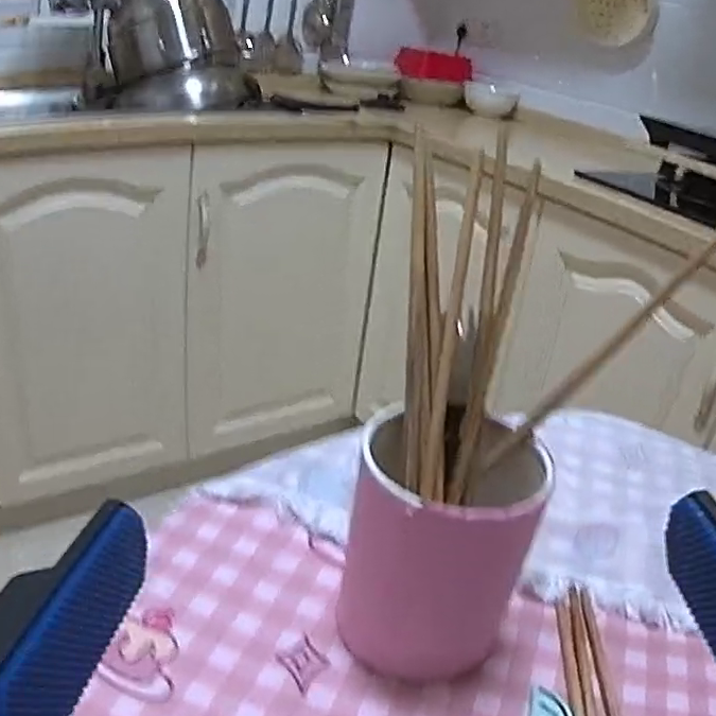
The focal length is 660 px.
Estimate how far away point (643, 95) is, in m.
1.45
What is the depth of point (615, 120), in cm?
152.6
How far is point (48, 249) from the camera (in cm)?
95.1
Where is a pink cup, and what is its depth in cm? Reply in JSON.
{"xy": [430, 575], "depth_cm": 24.1}
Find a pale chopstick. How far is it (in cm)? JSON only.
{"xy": [512, 441], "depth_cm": 28.2}
